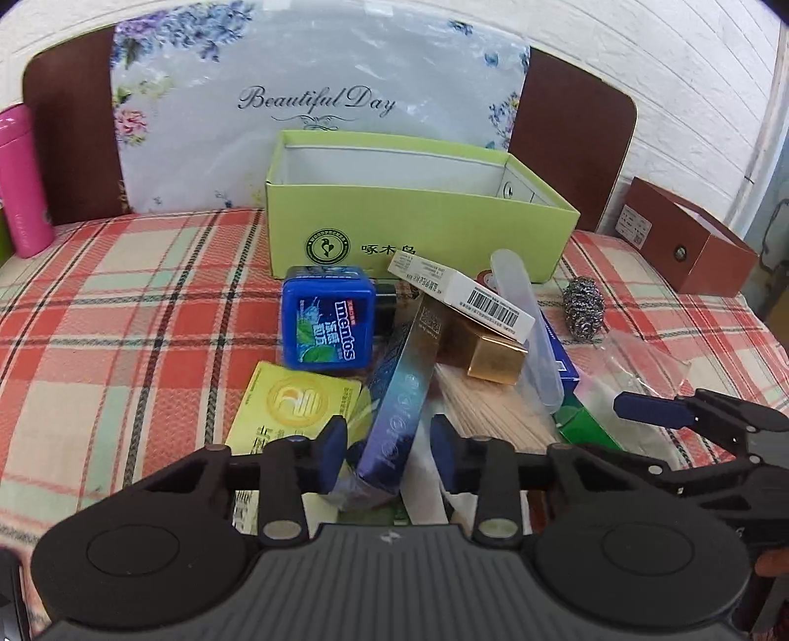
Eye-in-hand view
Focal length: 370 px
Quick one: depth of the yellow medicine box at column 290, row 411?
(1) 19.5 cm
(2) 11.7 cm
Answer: 1
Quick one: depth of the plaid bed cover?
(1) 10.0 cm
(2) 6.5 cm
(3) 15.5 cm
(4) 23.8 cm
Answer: 4
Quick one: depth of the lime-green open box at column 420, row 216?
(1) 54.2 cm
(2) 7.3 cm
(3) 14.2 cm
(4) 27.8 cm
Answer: 4
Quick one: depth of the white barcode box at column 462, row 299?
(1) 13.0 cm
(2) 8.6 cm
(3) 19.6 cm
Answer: 3
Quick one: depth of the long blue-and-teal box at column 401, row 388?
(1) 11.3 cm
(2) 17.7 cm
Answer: 2
